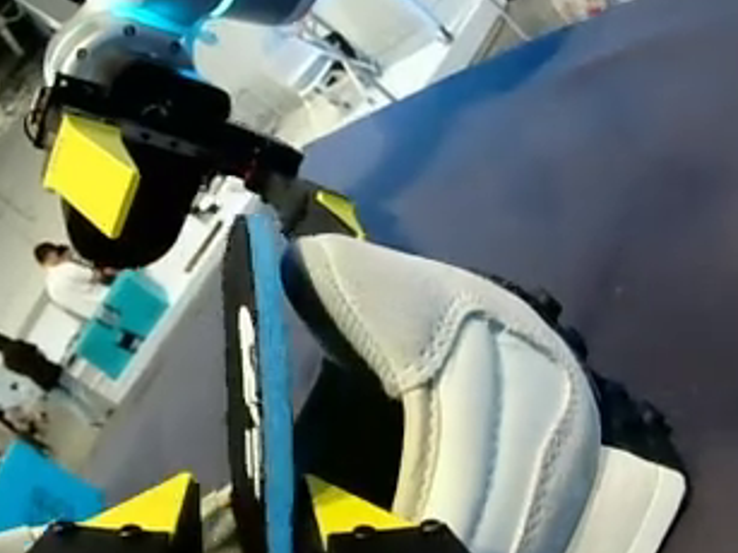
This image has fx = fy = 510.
[INFO] point (438, 94) depth value (mm): 504
[INFO] point (561, 294) distance from lens (mm): 212
[INFO] direct distance point (212, 525)–point (6, 119) (mm): 7421
[INFO] point (6, 119) distance from lens (mm): 5355
